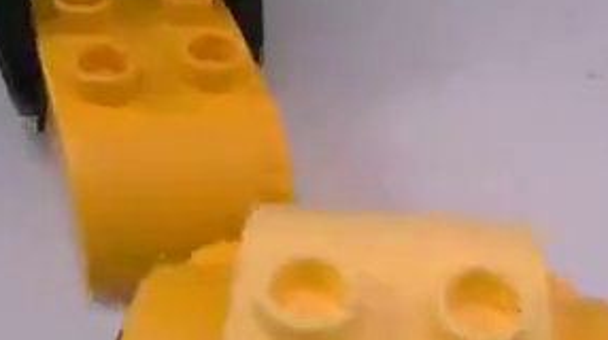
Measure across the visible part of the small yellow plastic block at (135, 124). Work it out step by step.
True size ≈ 3.2 cm
Opposite edges: (58, 142), (268, 94)
Size in pixels = √((268 - 58)² + (142 - 94)²) = 215 px
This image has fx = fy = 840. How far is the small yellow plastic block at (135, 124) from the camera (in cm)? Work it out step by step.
Distance from the camera = focal length · true size / size in pixels = 840 · 3.2 / 215 = 12.5 cm
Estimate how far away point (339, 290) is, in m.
0.078
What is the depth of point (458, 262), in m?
0.081
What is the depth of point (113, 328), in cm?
12.4
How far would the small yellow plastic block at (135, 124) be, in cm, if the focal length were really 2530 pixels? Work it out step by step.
Distance from the camera = focal length · true size / size in pixels = 2530 · 3.2 / 215 = 37.7 cm
